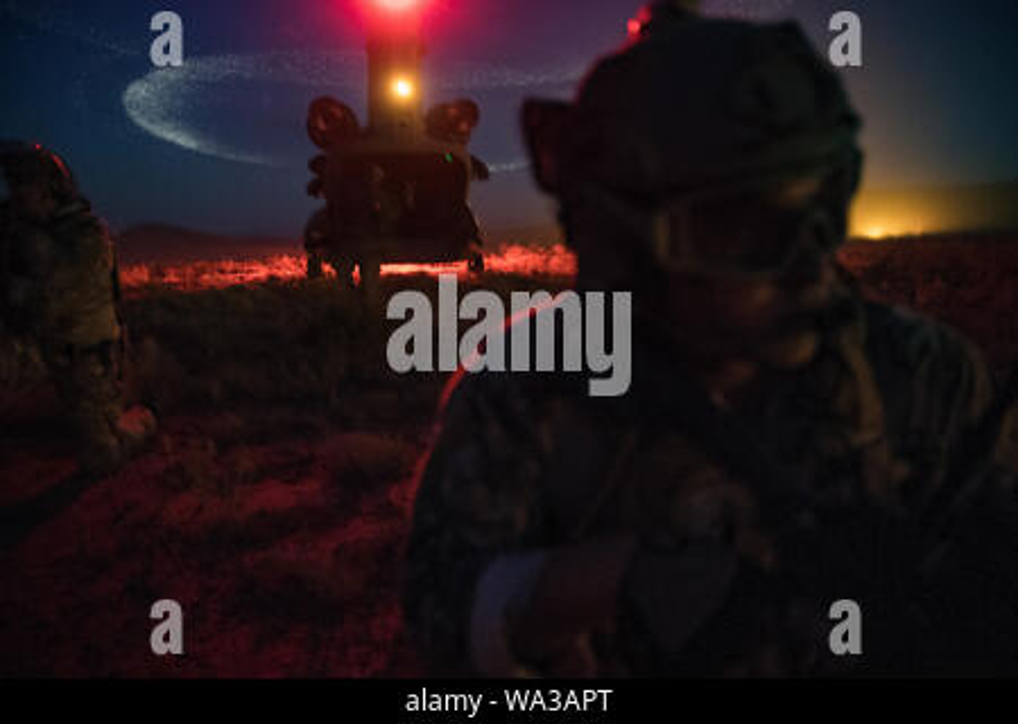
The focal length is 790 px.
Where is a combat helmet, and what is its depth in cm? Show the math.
Location: (700, 143)
Endpoints: (532, 148), (853, 139)
Apparent size = sqrt((853 - 532)**2 + (148 - 139)**2) = 321 px
Real size ~ 27.0 cm
Distance = focal length * real size / apparent size = 790 * 27.0 / 321 = 66.4 cm
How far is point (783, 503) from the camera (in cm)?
70.3
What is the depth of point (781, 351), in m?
0.686
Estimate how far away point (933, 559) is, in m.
0.754
